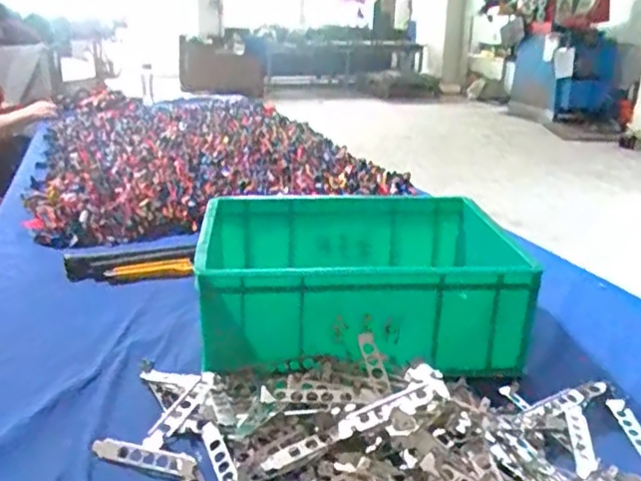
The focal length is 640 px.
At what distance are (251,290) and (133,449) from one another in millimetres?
209

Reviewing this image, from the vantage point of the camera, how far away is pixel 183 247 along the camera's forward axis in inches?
45.20

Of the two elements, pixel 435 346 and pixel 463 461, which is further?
pixel 435 346

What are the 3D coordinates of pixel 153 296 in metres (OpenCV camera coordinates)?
(-0.266, 0.090, 1.011)

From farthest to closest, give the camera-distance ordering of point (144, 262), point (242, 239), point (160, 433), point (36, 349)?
point (144, 262) → point (242, 239) → point (36, 349) → point (160, 433)

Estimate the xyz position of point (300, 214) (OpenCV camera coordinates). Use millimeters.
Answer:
(-32, -42, 1007)

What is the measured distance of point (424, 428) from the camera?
624 millimetres

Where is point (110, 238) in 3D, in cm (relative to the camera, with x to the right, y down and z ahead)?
(-41.2, -0.5, 124.2)

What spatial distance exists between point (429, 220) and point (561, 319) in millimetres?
249

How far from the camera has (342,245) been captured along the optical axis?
1062 millimetres

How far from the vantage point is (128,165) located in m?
1.745

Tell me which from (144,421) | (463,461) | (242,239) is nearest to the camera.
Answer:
(463,461)

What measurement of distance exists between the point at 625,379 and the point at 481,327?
0.615 feet

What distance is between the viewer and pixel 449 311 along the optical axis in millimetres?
770

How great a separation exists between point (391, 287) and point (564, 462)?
9.90 inches

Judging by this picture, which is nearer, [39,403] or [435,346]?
[39,403]

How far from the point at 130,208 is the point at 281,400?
2.569 feet

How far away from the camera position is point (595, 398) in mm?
746

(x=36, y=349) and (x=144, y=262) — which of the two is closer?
(x=36, y=349)

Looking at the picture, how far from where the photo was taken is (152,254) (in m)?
1.113

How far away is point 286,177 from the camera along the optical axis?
1.631 m

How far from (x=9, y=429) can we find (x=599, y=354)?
719 millimetres

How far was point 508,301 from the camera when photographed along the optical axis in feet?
2.540
